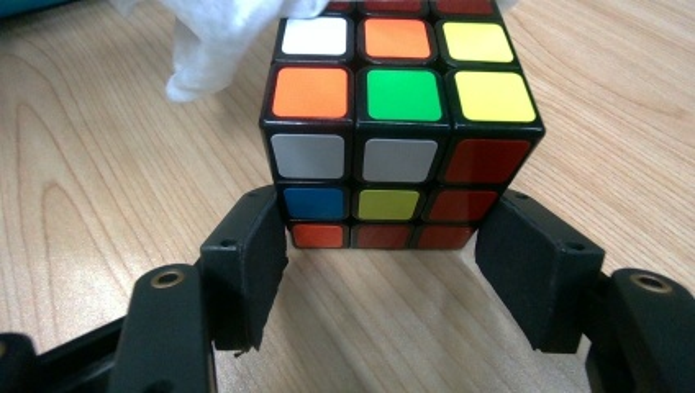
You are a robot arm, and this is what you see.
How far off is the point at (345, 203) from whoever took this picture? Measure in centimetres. 8.3 cm
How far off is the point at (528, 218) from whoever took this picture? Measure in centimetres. 7.3 cm
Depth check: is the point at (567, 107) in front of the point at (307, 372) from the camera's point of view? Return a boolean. False
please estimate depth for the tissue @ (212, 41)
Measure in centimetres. 9.9 cm
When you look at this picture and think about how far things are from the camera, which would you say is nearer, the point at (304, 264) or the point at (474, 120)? The point at (474, 120)
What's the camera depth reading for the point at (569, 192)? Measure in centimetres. 12.7 cm
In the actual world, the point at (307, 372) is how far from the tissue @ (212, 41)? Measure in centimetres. 9.4 cm
